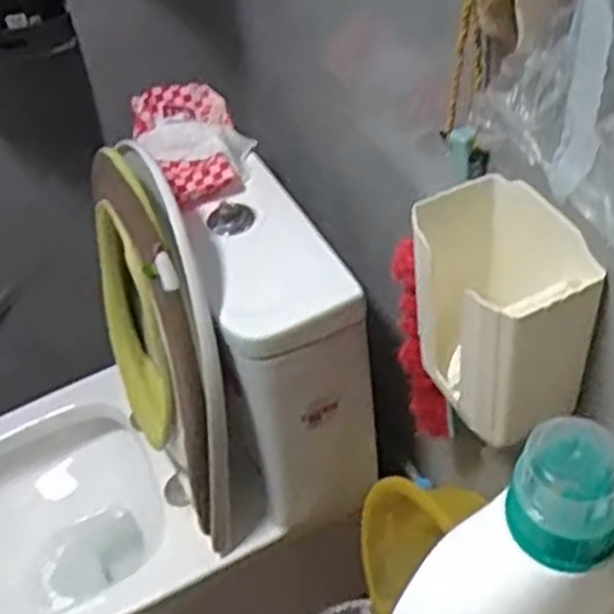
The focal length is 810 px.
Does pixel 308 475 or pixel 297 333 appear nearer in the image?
pixel 297 333

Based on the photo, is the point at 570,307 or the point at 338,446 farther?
the point at 338,446

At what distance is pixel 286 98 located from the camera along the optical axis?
1075 mm

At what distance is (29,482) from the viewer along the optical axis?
121.5 centimetres

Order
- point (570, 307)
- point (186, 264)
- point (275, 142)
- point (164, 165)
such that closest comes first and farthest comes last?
point (570, 307) → point (186, 264) → point (164, 165) → point (275, 142)

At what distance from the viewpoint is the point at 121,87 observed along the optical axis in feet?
3.927

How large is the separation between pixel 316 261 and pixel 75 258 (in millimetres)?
837

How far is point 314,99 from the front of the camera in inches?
41.56

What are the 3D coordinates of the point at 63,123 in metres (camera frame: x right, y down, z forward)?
(-0.385, -0.296, 1.291)

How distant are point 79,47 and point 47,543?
0.712 metres

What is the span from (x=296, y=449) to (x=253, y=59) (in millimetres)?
521

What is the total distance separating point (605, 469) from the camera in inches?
13.69

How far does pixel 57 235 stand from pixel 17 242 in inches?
2.84

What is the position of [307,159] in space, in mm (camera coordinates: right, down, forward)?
(1, -202, 1085)

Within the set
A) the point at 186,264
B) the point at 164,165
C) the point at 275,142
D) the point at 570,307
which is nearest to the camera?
the point at 570,307

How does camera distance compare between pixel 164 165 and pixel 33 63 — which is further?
pixel 33 63

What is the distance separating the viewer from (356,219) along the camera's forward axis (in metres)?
1.060

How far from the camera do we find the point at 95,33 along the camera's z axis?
112.1 cm

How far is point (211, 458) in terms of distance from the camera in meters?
0.915

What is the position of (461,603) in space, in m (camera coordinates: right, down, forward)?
(0.075, 0.141, 0.407)

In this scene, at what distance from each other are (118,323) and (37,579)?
0.402 metres

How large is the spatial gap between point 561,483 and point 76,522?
1027mm

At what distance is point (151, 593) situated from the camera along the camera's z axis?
103.8 centimetres
